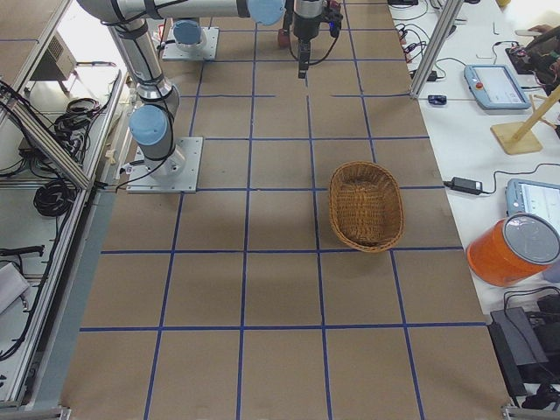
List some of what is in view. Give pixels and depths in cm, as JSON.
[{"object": "small blue device", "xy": [435, 99], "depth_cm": 149.4}, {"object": "black laptop case", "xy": [527, 344], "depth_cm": 90.1}, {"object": "black power brick", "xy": [456, 183], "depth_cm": 126.6}, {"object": "wooden stand", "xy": [515, 137], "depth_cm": 136.9}, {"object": "aluminium frame rail", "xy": [447, 18], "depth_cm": 110.2}, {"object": "orange bucket with lid", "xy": [515, 248], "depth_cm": 91.9}]
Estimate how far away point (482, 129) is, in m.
1.424
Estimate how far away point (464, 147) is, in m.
1.371
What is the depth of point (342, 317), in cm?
95.8
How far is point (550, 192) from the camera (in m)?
1.223
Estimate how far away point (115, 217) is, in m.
1.126
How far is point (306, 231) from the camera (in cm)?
109.8
